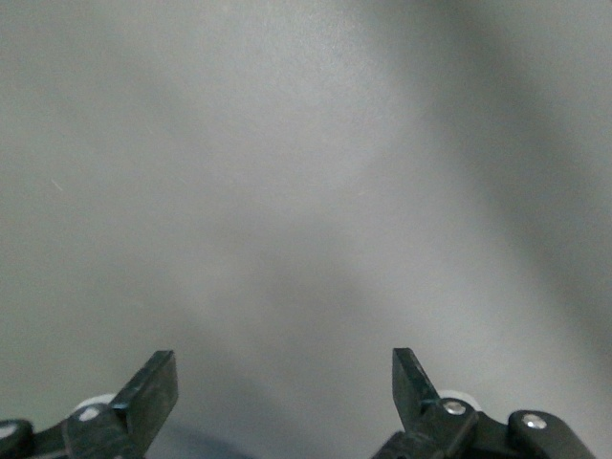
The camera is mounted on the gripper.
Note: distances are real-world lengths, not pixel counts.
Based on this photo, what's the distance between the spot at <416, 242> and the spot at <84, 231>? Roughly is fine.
37 cm
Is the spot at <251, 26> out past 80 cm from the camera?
no
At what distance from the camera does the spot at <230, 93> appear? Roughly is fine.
38 cm
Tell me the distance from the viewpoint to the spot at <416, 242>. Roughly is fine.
41 cm
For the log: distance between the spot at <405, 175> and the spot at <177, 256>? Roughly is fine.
27 cm
